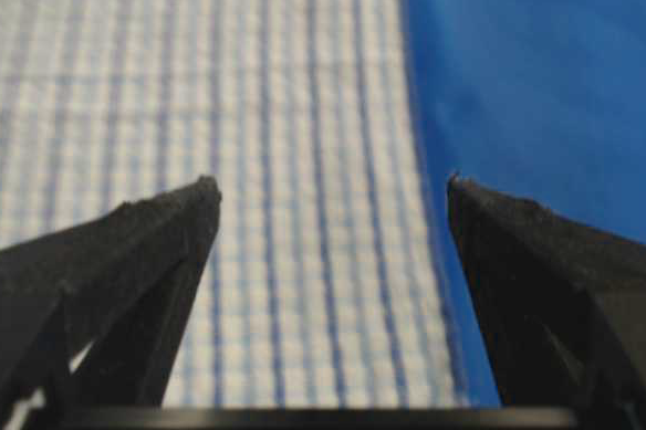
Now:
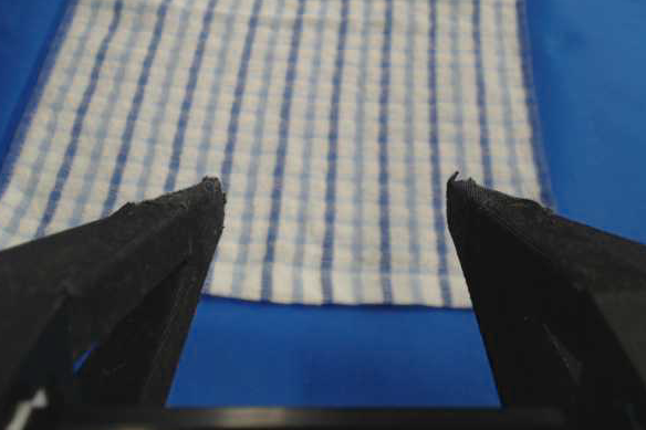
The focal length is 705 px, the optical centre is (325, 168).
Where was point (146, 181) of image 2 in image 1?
hidden
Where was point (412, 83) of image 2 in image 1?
[295, 180]
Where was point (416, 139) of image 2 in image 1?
[304, 252]
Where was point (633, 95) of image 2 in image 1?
[530, 167]
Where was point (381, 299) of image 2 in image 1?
out of view
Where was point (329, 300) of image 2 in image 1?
out of view
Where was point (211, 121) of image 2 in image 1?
hidden
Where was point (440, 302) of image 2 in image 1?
out of view
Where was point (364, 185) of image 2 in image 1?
[251, 318]
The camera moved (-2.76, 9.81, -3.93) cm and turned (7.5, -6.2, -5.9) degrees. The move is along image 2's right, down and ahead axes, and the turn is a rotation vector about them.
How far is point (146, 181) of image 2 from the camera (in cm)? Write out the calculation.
Match in image 1: hidden, so can't triangulate
Depth by eye ≈ 34.2 cm
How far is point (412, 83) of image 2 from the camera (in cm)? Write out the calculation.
Match in image 1: (295, 180)
Lens distortion: small
Corrected for the turn = (295, 180) rotated by (-7.5, 6.2, 5.9) degrees = (366, 274)
Parallax in y = 274 - 83 = 191 px
Pixels from centre = 274 - 168 = 106 px
Depth = (focal length · move down - pixels from centre · move ahead) / parallax = (705 · 9.81 - 106 · (-3.93)) / 191 = (6916.05 - (-416.58)) / 191 = 7332.63 / 191 = 38.4 cm
